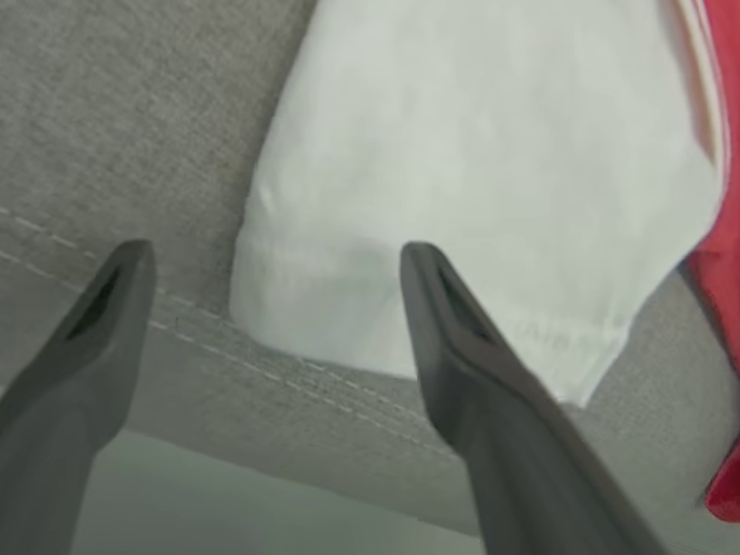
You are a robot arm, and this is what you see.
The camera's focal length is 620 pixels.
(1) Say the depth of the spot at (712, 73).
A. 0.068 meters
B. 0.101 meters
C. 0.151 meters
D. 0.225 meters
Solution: C. 0.151 meters
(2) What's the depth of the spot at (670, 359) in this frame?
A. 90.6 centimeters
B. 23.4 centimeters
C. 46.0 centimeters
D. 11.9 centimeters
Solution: B. 23.4 centimeters
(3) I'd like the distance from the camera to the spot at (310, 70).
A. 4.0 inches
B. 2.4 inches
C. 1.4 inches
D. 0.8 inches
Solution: A. 4.0 inches
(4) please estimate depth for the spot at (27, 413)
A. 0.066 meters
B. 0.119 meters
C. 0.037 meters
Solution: A. 0.066 meters
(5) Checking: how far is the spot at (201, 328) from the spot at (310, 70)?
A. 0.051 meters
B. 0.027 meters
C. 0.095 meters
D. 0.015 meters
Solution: A. 0.051 meters
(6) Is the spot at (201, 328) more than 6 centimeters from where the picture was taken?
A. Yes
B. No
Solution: A. Yes
